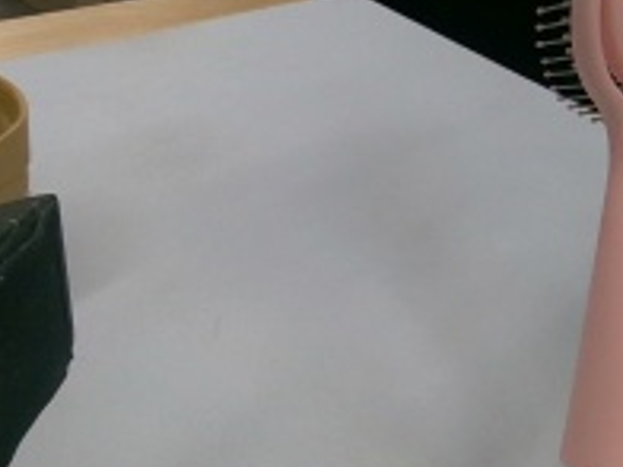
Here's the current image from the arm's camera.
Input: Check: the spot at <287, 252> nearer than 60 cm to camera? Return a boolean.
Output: True
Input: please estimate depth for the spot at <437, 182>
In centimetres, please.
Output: The depth is 39.7 cm.
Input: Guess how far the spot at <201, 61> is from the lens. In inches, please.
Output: Roughly 18.3 in.
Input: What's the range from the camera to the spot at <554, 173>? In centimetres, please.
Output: It's about 42.8 cm away.
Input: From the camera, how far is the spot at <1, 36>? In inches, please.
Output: Close to 19.2 in.
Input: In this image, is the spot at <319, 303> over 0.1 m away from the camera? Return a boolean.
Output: True
